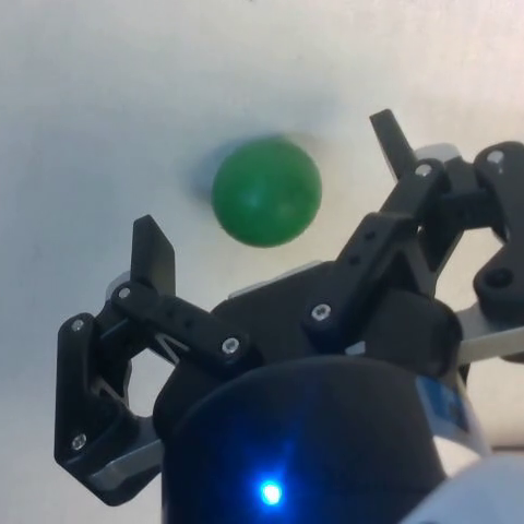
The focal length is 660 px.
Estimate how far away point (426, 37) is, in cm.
24.8
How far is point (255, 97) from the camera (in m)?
0.266
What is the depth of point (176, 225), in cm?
30.8
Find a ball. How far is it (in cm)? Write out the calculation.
Location: (266, 192)
Edges: (226, 232), (306, 152)
Size in the image = √((306 - 226)² + (232 - 152)²) = 113 px
Actual size ≈ 4.4 cm
Depth = focal length · actual size / size in the image = 660 · 4.4 / 113 = 25.7 cm
